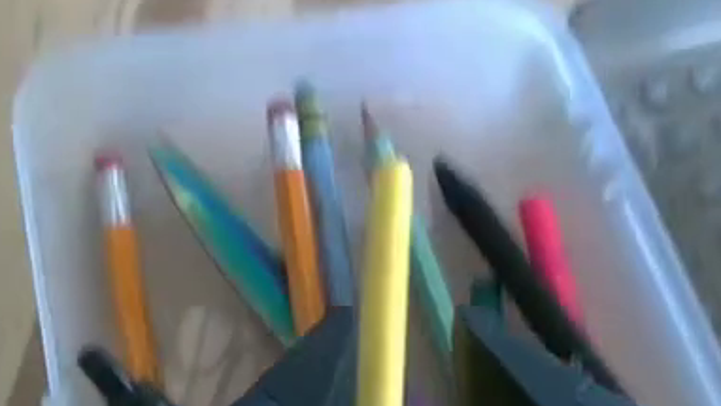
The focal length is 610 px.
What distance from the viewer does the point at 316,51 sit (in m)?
0.179

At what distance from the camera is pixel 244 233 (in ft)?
0.471

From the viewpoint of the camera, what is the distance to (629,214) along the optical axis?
0.538 ft

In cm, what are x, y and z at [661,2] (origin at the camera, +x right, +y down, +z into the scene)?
(10.6, -7.0, 22.0)

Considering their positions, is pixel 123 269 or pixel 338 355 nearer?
pixel 338 355

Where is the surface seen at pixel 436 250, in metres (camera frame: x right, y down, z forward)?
(0.020, 0.013, 0.163)

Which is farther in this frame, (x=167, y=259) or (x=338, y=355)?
(x=167, y=259)

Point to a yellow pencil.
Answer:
[380,337]

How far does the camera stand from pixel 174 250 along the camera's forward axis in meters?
0.149

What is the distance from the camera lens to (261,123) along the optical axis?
168 millimetres

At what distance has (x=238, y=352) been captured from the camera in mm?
143

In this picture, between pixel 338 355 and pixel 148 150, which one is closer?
pixel 338 355

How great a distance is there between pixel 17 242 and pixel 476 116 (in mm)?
127

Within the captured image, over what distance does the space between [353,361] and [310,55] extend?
0.362ft

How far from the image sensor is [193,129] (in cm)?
16.4

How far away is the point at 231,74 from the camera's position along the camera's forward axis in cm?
17.3

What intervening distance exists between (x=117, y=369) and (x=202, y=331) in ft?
0.067

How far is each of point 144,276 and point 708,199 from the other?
0.163m
